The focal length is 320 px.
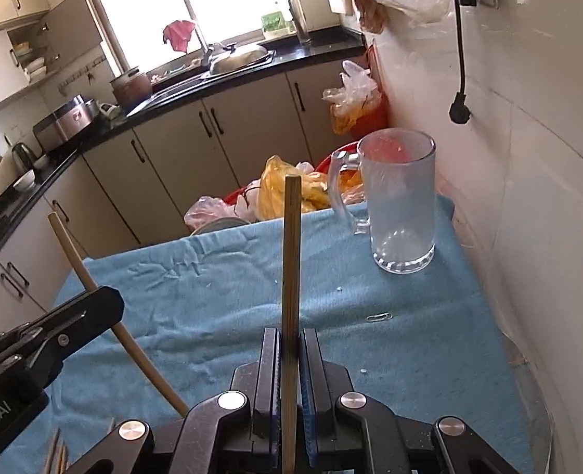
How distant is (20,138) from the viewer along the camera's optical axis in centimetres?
137.8

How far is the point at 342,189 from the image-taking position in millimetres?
803

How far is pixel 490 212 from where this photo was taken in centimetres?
46.8

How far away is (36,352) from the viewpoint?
0.07 meters

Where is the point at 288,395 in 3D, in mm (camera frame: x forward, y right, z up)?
(119, -1, -65)

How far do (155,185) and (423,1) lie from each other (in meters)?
1.47

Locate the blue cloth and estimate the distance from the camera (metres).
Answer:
(394, 353), 0.292 metres

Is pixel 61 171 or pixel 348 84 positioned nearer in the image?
pixel 348 84

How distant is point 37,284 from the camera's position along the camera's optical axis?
0.97 m

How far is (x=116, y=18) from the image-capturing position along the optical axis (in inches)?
55.61

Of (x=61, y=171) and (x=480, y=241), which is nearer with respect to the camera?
(x=480, y=241)

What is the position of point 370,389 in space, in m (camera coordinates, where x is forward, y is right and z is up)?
(0.271, 0.076, -0.143)

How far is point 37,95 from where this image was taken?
1.50m

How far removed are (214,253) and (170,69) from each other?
172.6 centimetres

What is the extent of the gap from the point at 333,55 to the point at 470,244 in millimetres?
922

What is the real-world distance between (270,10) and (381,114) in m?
1.00

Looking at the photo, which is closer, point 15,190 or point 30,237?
point 30,237

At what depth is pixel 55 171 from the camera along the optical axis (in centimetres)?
116.3
